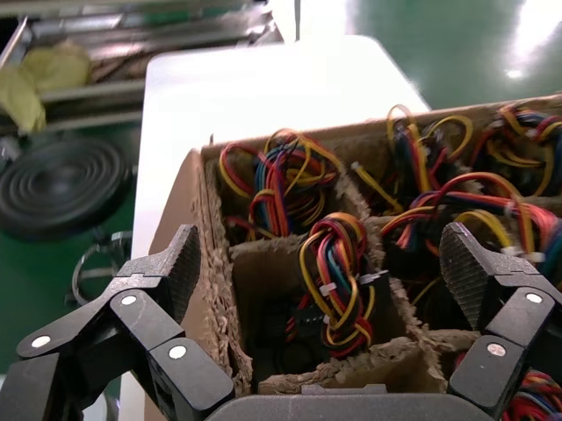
How far is pixel (331, 229) from me, looking through this camera? [mm]
200

From the viewpoint of this shot, is pixel (375, 87) under 2000mm away? Return a boolean.
True

Depth to the white table seen at (270, 88), please. [mm]
825

How far from the camera would you say pixel (182, 367) is? [mm]
77

Please identify which of pixel (252, 257) and pixel (38, 110) is nearest the camera.
pixel (252, 257)

